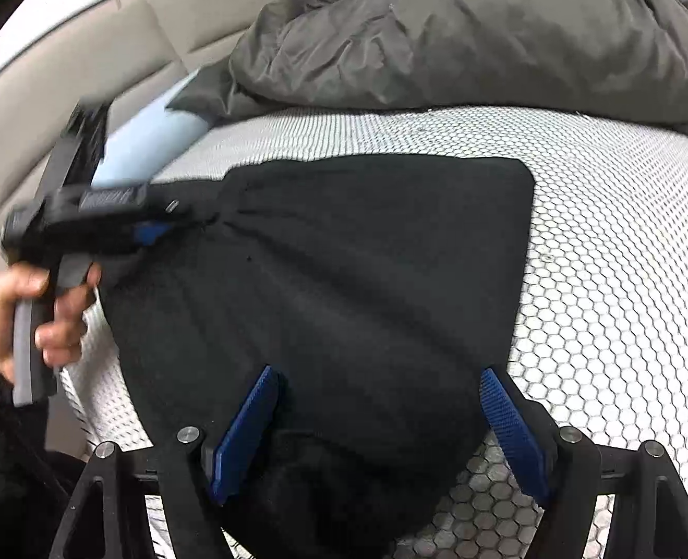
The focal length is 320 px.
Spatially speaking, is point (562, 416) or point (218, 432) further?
point (562, 416)

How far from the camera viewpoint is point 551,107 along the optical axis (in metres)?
0.340

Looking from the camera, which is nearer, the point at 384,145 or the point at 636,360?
the point at 636,360

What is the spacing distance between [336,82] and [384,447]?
56.4cm

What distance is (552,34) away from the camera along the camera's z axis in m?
0.256

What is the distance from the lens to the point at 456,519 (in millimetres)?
109

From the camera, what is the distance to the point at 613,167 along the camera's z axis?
9.12 inches

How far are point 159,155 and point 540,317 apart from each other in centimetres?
83.3

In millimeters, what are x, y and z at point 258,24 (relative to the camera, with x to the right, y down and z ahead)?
(-225, -610, 572)

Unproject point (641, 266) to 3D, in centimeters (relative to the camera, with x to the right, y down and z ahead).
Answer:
(21.7, -1.0, 15.8)

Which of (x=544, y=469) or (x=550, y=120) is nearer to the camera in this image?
(x=544, y=469)

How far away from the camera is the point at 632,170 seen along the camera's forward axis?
22.1cm

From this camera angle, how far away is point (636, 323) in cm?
13.8

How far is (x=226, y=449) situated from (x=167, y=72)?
1459mm

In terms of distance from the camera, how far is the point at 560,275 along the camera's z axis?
0.180 meters

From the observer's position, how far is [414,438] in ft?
0.401

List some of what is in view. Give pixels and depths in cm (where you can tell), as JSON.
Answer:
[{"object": "tan headboard", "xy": [51, 85]}, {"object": "white mattress", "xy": [625, 294], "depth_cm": 15.2}, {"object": "pants", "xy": [344, 304]}, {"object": "big gray blanket", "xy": [495, 23], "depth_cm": 29.4}, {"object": "pale blue pillow", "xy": [156, 143], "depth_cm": 64.8}]

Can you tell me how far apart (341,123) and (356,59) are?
0.128 metres
